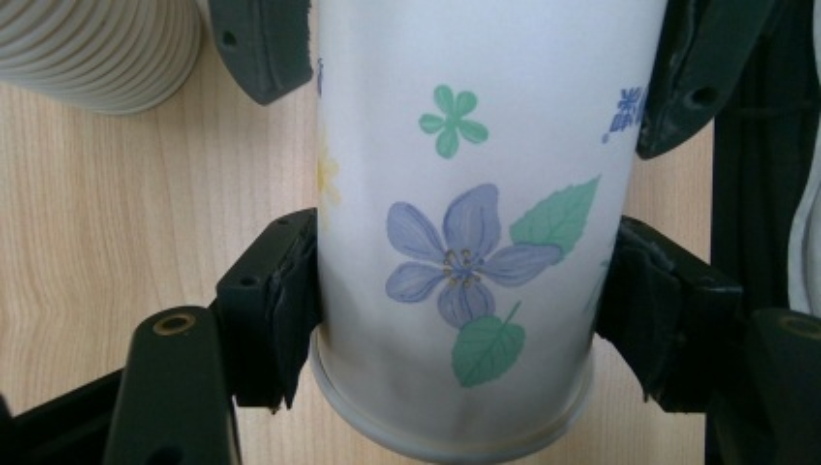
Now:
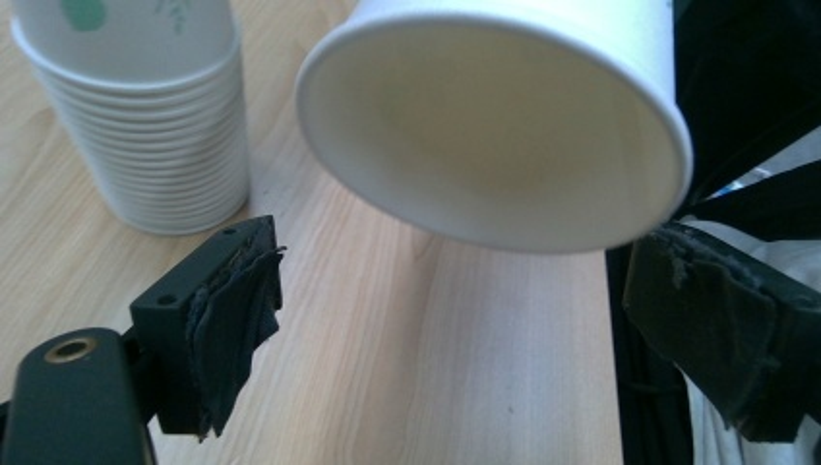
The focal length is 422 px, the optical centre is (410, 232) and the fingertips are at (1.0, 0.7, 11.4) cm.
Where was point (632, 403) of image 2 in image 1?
[734, 131]
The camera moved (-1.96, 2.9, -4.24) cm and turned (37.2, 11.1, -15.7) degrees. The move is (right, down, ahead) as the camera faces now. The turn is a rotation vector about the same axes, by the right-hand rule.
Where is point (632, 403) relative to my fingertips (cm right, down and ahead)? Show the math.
Same point in image 1: (734, 131)
Lens distortion: small
With the camera's turn undone = (734, 131) rotated by (-37.2, -11.1, 15.7) degrees = (625, 495)
Parallax in y = 495 - 403 = 92 px
Pixels from centre = 495 - 232 = 263 px
Depth = (focal length * move down - pixels from centre * move ahead) / parallax = (422 * 2.9 - 263 * (-4.24)) / 92 = (1223.8 - (-1115.12)) / 92 = 2338.92 / 92 = 25.4 cm
Right of the camera: about 13.5 cm
Down from the camera: about 10.4 cm
From the fingertips = (right, down, depth) - fingertips = (13.5, 10.4, 25.4) - (1.0, 0.7, 11.4) = (12.5, 9.7, 14.0) cm
Would the fingertips close on that exact spot? no
